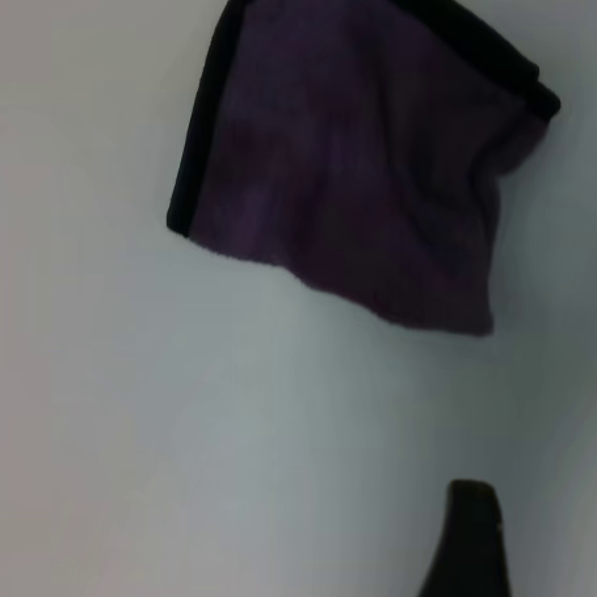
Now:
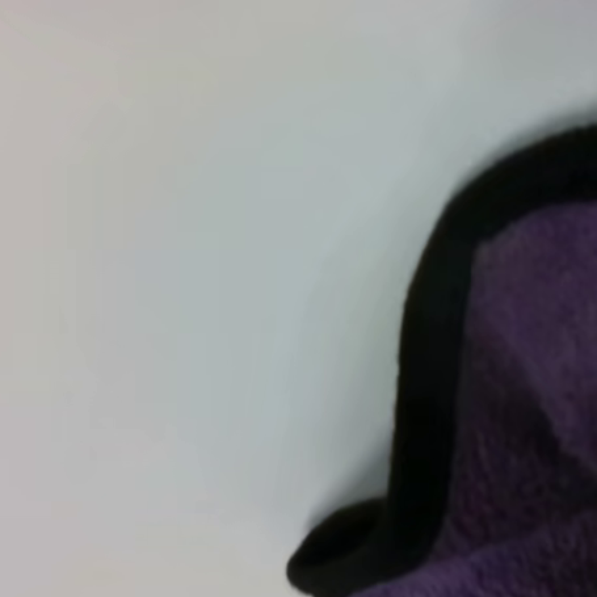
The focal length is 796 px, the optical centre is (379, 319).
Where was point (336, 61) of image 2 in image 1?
out of view
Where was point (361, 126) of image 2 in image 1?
out of view
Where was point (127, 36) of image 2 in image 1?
out of view
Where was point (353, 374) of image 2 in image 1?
out of view
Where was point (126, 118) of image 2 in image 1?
out of view
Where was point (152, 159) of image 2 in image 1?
out of view
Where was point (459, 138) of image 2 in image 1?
out of view
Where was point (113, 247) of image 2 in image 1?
out of view
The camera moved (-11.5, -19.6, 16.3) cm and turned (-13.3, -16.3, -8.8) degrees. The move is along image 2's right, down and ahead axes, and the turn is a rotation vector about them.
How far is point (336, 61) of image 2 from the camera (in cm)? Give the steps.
In image 1: out of view, so can't triangulate
Estimated depth ≈ 10.9 cm
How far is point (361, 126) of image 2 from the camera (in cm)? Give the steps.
In image 1: out of view, so can't triangulate
Estimated depth ≈ 11.1 cm
